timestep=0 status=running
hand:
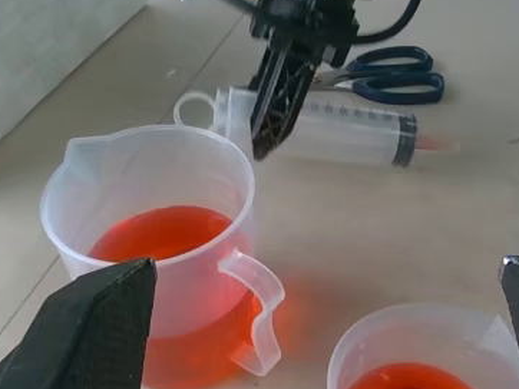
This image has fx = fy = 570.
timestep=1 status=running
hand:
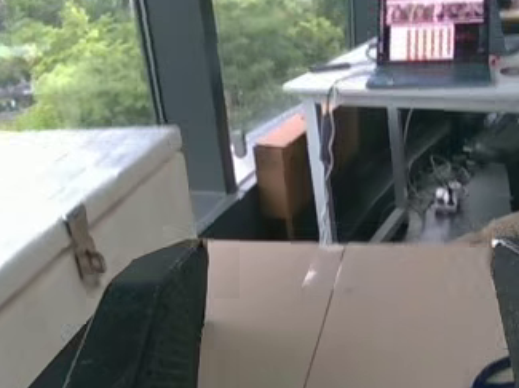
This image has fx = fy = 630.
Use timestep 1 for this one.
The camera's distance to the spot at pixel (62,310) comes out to 346 mm.
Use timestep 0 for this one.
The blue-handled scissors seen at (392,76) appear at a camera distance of 461 mm.
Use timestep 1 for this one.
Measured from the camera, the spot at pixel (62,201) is 365 mm away.
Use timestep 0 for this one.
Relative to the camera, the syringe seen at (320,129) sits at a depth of 374 mm.
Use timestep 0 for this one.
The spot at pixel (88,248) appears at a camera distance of 268 mm.
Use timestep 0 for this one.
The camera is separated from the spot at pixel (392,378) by 241 mm.
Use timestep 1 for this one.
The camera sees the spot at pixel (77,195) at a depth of 370 mm.
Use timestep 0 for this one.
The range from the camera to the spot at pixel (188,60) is 502 mm.
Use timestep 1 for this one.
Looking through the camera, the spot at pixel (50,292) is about 334 mm away.
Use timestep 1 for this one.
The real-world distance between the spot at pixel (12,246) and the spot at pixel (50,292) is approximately 34 mm.
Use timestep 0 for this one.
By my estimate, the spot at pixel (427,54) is 493 mm from the camera.
